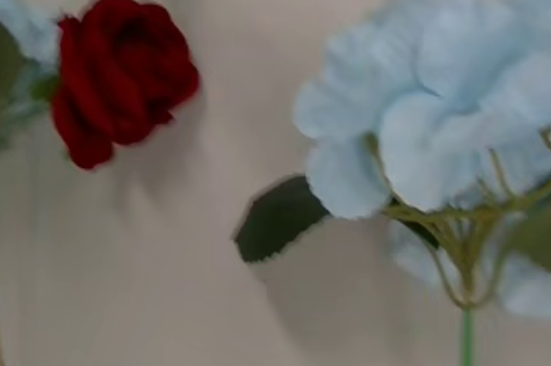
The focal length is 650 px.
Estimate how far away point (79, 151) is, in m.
0.338
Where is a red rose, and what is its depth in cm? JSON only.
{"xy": [118, 67], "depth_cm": 30.9}
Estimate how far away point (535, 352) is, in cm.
26.4
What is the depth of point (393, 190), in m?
0.204
